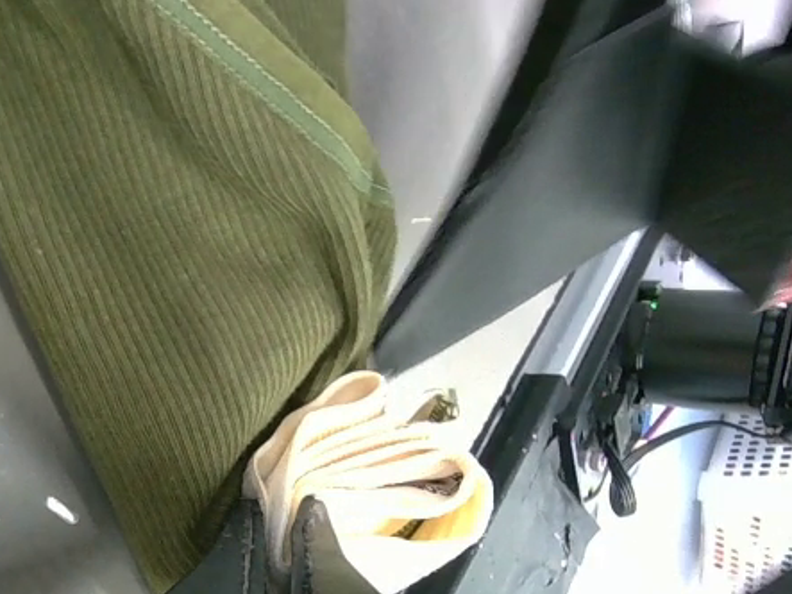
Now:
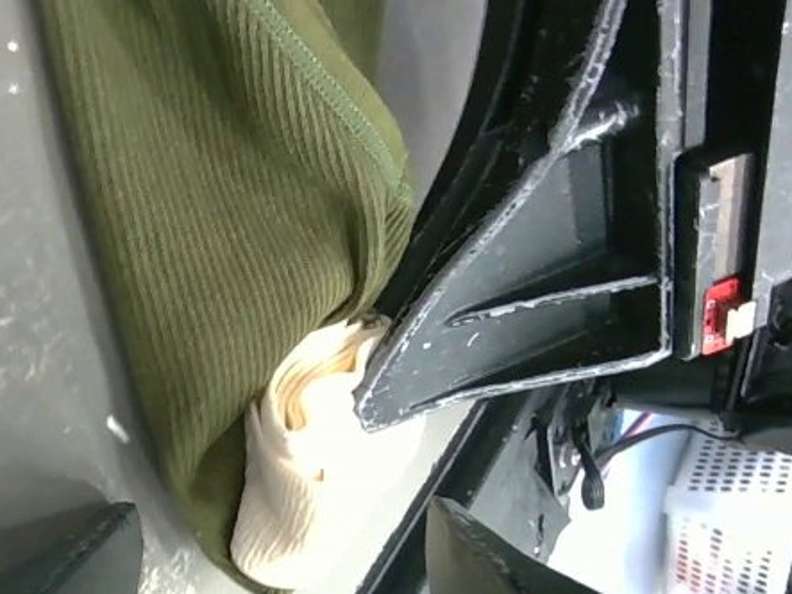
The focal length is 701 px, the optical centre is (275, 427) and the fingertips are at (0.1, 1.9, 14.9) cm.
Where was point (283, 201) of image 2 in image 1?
[240, 226]
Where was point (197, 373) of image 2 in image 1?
[161, 444]
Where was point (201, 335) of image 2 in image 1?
[159, 402]
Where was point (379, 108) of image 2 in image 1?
[338, 106]
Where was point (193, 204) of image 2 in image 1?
[130, 248]
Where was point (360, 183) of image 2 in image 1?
[328, 198]
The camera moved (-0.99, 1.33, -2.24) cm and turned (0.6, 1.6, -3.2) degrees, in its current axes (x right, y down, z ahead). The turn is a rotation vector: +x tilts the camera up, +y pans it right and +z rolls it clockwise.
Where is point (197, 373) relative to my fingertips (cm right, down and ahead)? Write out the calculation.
Same point in image 1: (161, 444)
Lens distortion: small
With the camera's turn undone = (161, 444) rotated by (-0.6, -1.6, 3.2) degrees = (140, 444)
Shift in y = 444 - 373 = 71 px
Pixels from centre = 444 - 427 = 17 px
Depth = (focal length · move down - pixels from centre · move ahead) / shift = (701 · 1.33 - 17 · (-2.24)) / 71 = (932.33 - (-38.08)) / 71 = 970.41 / 71 = 13.7 cm
Right of the camera = (x - centre x) · depth / focal length = (197 - 275) · 13.7 / 701 = -1.5 cm
Down from the camera = (y - centre y) · depth / focal length = (373 - 427) · 13.7 / 701 = -1.1 cm
Offset = (right, down, depth) - fingertips = (-1.5, -1.1, 13.7) - (0.1, 1.9, 14.9) = (-1.6, -3.0, -1.2) cm
Between the fingers? no
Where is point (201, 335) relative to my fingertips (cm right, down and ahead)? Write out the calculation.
Same point in image 1: (159, 402)
Lens distortion: small
With the camera's turn undone = (159, 402) rotated by (-0.6, -1.6, 3.2) degrees = (140, 402)
Shift in y = 402 - 335 = 67 px
Pixels from centre = 402 - 427 = -25 px
Depth = (focal length · move down - pixels from centre · move ahead) / shift = (701 · 1.33 - (-25) · (-2.24)) / 67 = (932.33 - 56) / 67 = 876.33 / 67 = 13.1 cm
Right of the camera = (x - centre x) · depth / focal length = (201 - 275) · 13.1 / 701 = -1.4 cm
Down from the camera = (y - centre y) · depth / focal length = (335 - 427) · 13.1 / 701 = -1.7 cm
Offset = (right, down, depth) - fingertips = (-1.4, -1.7, 13.1) - (0.1, 1.9, 14.9) = (-1.5, -3.6, -1.8) cm
Between the fingers? no
